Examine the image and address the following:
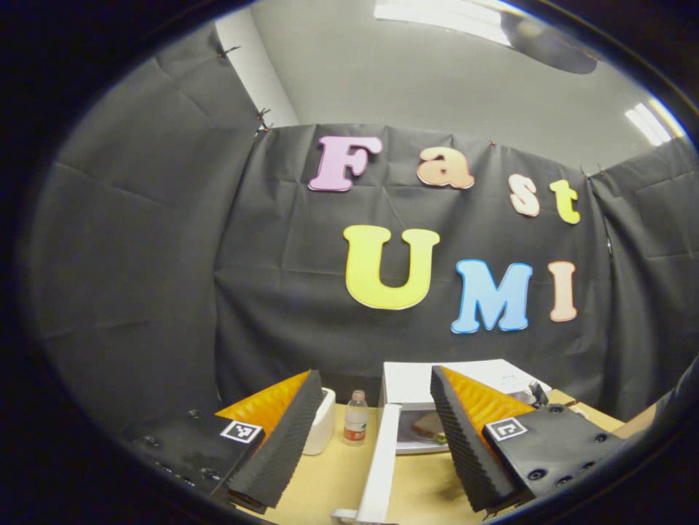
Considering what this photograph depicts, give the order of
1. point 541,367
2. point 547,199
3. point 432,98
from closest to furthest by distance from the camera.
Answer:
point 541,367, point 547,199, point 432,98

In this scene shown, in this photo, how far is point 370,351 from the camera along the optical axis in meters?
0.758

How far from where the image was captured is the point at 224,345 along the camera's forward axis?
77.0 cm

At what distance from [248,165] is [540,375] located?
1.716 m

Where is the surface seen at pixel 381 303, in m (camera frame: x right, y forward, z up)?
(0.108, 0.787, -0.162)

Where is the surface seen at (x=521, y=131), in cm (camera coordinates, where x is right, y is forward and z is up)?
(168.0, 149.5, 154.2)

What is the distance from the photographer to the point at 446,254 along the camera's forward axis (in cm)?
83.1

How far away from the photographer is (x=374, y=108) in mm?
1891

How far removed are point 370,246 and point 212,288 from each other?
0.630 meters

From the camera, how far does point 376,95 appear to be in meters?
1.706

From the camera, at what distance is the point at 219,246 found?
0.836 m

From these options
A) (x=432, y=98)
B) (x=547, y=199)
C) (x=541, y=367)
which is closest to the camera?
(x=541, y=367)

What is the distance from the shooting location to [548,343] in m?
0.679

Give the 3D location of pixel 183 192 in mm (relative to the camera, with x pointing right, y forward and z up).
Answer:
(-557, 595, 261)

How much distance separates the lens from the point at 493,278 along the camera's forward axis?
2.569ft

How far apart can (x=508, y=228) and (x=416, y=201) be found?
42.6 cm

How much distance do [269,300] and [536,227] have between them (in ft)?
3.916

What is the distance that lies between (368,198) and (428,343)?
672 millimetres

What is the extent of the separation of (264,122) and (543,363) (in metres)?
1.977

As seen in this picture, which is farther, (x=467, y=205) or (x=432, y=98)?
(x=432, y=98)

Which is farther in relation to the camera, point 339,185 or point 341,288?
point 339,185

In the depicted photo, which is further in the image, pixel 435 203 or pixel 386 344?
pixel 435 203

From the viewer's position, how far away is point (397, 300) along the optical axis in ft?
2.582
